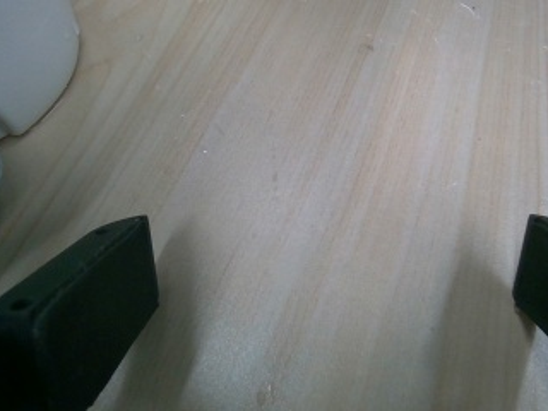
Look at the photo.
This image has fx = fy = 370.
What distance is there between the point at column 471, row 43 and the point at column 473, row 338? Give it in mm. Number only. 107
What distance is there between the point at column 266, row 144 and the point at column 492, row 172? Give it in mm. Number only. 70
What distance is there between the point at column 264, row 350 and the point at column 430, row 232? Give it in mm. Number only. 55
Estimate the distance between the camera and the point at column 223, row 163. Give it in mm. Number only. 116
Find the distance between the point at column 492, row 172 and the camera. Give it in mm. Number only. 110
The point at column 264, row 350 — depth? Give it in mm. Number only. 91
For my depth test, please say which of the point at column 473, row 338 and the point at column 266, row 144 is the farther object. point at column 266, row 144
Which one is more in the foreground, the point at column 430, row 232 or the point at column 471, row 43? point at column 430, row 232
